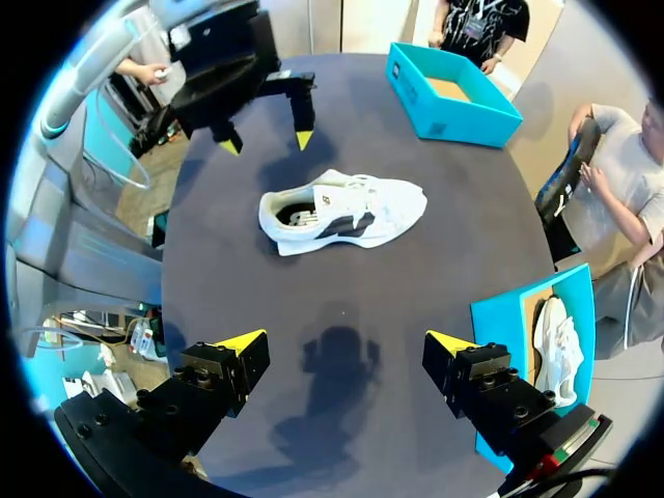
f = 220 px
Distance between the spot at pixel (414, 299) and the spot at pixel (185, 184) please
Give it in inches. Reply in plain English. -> Straight-line distance, the spot at pixel (414, 299) to the spot at pixel (185, 184): 23.4 inches.
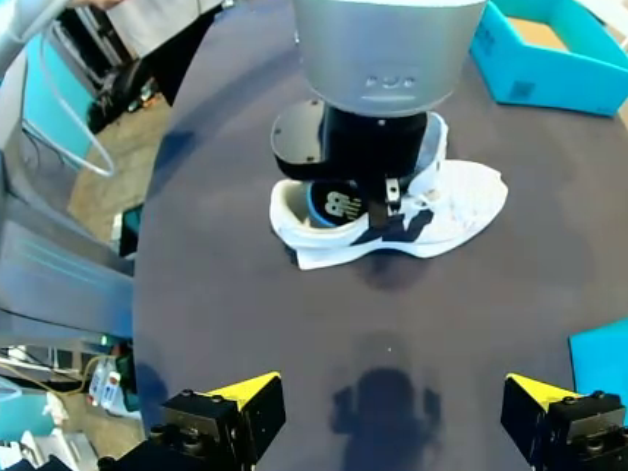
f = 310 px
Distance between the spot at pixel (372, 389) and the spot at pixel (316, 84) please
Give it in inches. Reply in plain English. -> Straight-line distance, the spot at pixel (372, 389) to the spot at pixel (316, 84): 12.7 inches.
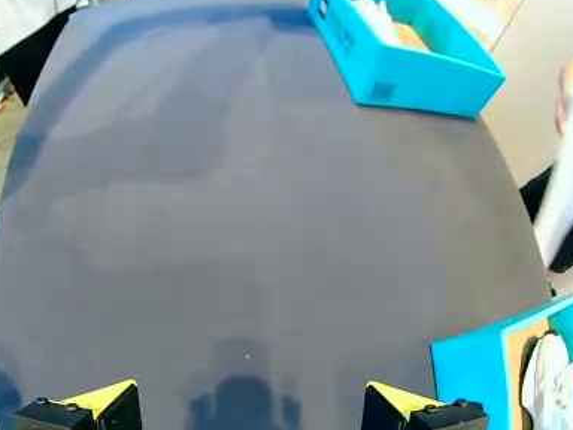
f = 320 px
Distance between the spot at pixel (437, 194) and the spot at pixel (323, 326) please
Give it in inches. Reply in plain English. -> Straight-line distance, the spot at pixel (437, 194) to the spot at pixel (323, 326): 11.5 inches.
